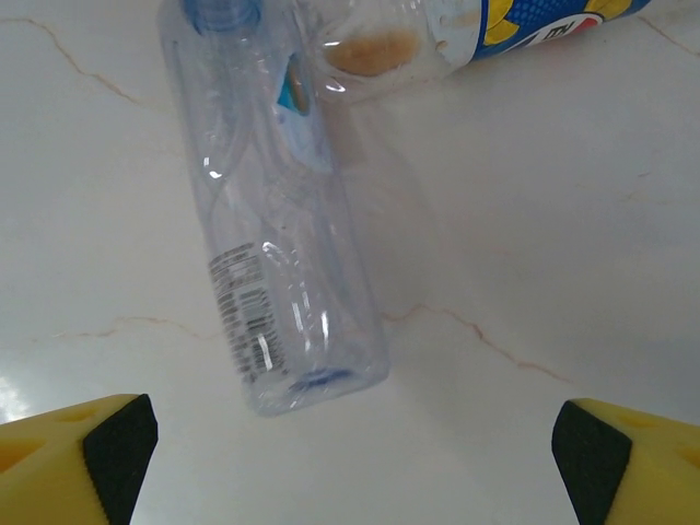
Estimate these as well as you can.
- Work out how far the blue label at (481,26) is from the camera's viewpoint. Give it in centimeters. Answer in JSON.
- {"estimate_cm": 15.8}
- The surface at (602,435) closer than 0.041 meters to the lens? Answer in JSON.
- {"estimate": false}
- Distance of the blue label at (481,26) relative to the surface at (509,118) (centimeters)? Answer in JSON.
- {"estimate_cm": 5.2}
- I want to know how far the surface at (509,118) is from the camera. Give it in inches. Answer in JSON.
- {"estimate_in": 7.8}
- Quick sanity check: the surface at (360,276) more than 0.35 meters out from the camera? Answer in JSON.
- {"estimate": false}
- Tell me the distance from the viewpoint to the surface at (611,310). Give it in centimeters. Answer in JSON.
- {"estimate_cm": 18.6}
